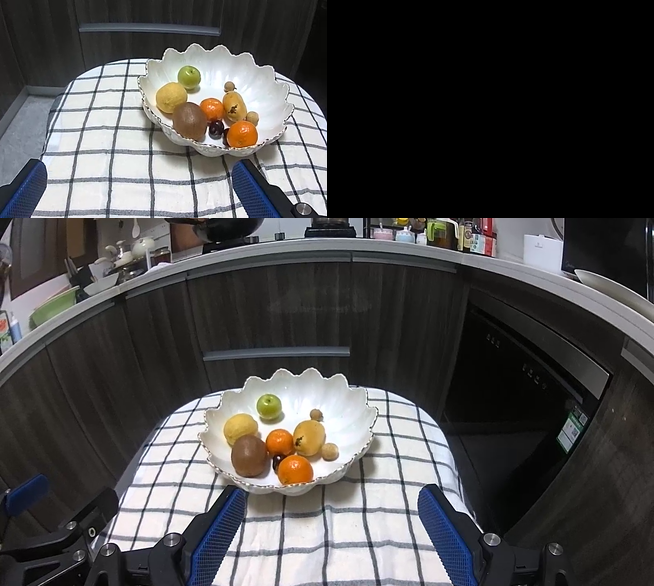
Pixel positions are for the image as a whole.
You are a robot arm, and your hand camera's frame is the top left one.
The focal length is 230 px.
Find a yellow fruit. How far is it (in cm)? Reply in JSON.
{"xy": [171, 97], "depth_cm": 38.7}
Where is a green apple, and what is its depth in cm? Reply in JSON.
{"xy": [189, 76], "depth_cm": 44.9}
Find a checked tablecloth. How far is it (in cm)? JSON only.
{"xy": [135, 197], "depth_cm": 30.3}
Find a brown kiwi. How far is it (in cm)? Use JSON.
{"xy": [189, 119], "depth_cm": 35.0}
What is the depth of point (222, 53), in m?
0.489
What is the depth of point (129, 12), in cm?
87.3
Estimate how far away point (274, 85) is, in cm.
40.4
